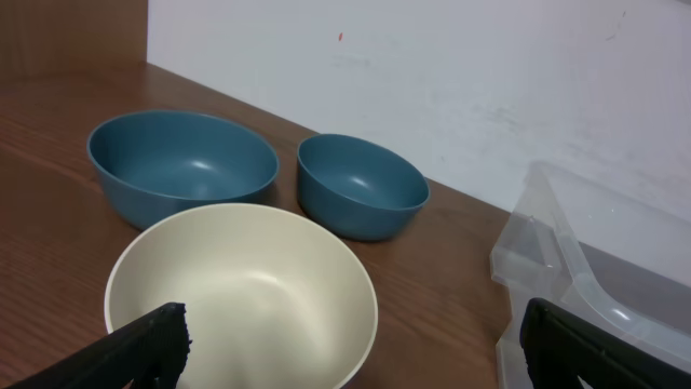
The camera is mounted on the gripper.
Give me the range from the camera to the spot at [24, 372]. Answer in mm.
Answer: ~205 millimetres
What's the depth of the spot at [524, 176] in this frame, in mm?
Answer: ~569 millimetres
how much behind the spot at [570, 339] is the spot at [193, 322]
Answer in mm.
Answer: ~184 millimetres
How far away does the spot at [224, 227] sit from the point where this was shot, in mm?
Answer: ~287 millimetres
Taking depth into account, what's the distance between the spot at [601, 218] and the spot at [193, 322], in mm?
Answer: ~466 millimetres
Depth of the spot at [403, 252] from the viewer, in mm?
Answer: ~415 millimetres
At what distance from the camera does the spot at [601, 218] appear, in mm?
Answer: ~430 millimetres
